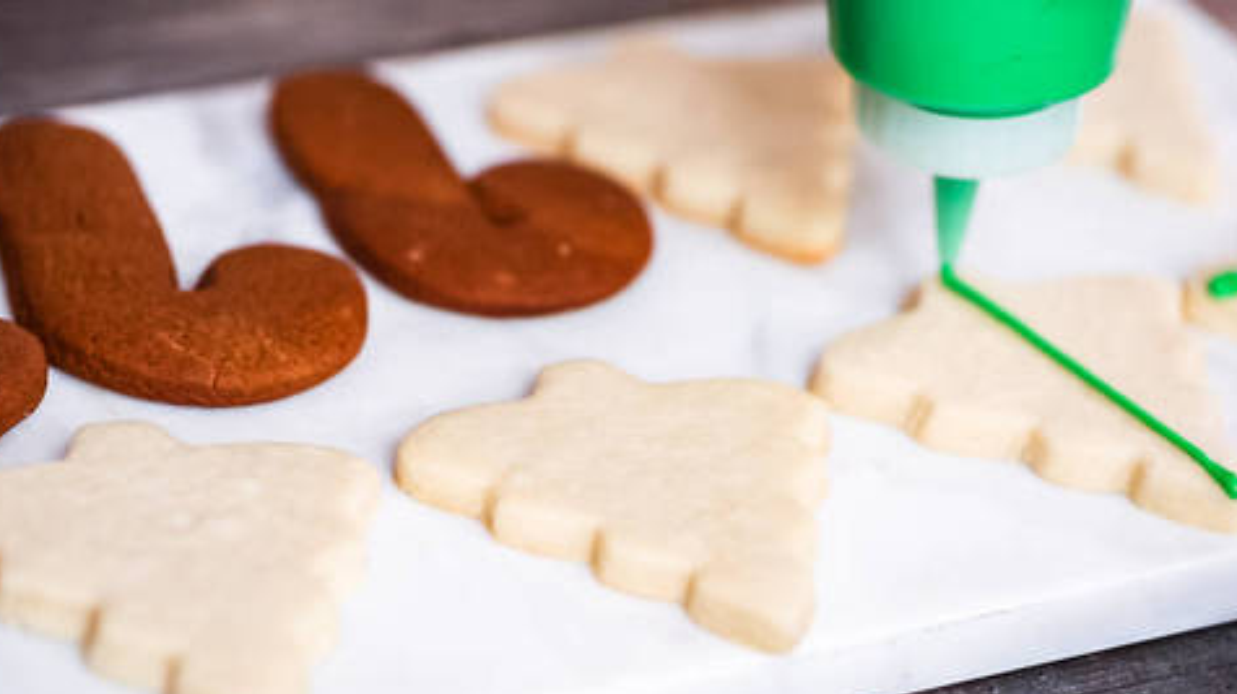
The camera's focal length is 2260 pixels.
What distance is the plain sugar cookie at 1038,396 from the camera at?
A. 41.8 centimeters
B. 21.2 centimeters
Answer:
A
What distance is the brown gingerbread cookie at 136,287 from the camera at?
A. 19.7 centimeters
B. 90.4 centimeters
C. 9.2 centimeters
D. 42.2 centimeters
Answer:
D
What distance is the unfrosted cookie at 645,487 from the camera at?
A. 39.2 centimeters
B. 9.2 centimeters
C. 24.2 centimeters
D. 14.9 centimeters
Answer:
A
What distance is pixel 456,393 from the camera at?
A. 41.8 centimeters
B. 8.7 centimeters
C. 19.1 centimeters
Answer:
A
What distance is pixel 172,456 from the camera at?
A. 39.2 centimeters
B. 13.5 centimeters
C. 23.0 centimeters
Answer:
A
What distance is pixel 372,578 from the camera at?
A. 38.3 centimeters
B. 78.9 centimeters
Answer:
A
